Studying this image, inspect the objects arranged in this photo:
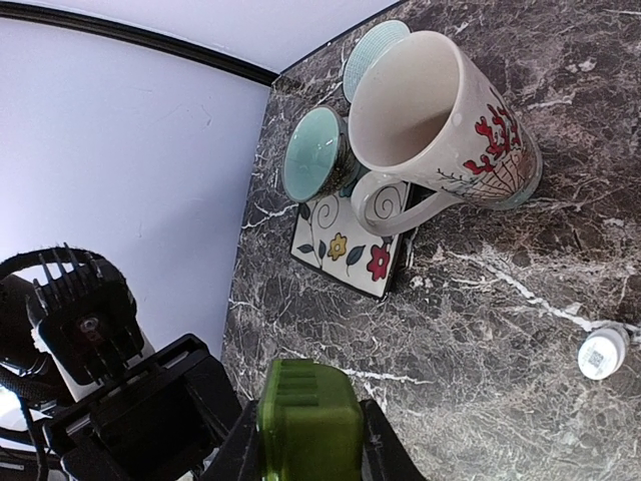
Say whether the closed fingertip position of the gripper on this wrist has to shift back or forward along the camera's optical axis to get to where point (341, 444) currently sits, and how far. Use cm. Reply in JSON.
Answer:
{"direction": "back", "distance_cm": 2.4}

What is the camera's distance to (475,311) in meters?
0.264

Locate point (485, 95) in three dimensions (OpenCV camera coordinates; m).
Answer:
(0.095, -0.079, 0.160)

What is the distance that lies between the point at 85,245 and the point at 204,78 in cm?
45.9

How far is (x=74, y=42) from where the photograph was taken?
543 mm

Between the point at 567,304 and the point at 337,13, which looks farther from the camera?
the point at 337,13

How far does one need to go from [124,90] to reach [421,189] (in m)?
0.653

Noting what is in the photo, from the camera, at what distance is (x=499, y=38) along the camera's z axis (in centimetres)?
26.6

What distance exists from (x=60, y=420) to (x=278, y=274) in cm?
45.1

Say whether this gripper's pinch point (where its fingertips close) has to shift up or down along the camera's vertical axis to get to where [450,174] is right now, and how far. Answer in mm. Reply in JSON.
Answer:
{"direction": "up", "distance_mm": 90}

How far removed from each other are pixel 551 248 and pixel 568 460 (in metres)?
0.161

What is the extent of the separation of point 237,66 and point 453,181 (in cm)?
70.4

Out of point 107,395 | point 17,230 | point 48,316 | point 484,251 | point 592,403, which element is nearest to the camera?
point 48,316

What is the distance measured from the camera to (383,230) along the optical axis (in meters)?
0.246

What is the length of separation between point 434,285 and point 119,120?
685mm

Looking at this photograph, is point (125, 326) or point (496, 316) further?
point (496, 316)

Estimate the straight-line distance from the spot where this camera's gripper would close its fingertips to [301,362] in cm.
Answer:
1.7

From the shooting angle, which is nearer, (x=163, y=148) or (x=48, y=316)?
(x=48, y=316)

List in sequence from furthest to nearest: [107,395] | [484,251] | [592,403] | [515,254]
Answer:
[484,251], [515,254], [592,403], [107,395]

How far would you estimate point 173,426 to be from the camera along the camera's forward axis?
0.487 ft

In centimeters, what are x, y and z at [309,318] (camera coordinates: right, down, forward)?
(-0.2, 10.6, 46.7)

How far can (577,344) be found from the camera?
0.185 meters

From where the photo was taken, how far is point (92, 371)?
4.23 inches

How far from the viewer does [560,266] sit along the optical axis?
0.680ft

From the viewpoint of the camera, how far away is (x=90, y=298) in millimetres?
94

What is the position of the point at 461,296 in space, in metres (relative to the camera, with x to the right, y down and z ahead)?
(0.131, 0.048, 0.279)

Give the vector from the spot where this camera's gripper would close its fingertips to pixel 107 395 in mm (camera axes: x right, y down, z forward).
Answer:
(-99, 23, 41)
